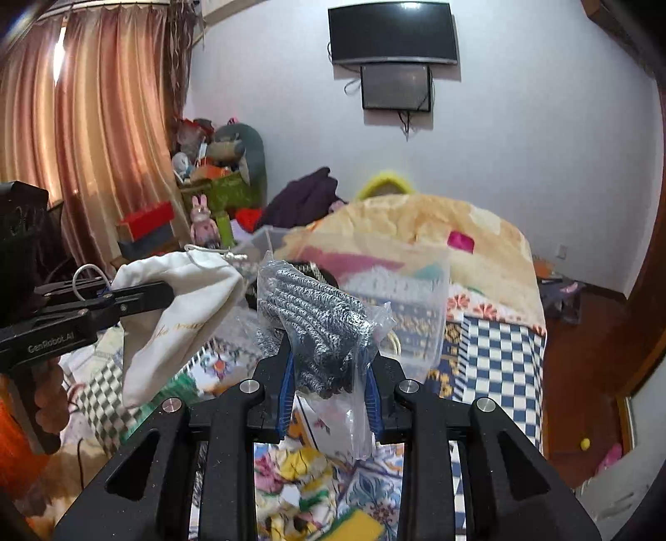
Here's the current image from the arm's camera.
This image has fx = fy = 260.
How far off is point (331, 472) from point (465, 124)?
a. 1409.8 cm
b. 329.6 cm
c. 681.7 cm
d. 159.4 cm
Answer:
d
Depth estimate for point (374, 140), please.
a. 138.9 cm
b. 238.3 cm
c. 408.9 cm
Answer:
a
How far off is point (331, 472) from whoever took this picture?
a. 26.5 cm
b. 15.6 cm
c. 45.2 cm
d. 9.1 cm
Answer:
b
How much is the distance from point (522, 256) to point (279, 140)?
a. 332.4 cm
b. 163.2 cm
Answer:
b
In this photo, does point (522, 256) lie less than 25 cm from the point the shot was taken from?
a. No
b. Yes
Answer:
a
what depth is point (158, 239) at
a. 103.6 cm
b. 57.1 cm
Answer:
a
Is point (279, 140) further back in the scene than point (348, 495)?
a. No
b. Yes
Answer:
b
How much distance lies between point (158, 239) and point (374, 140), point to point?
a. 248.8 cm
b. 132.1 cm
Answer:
b
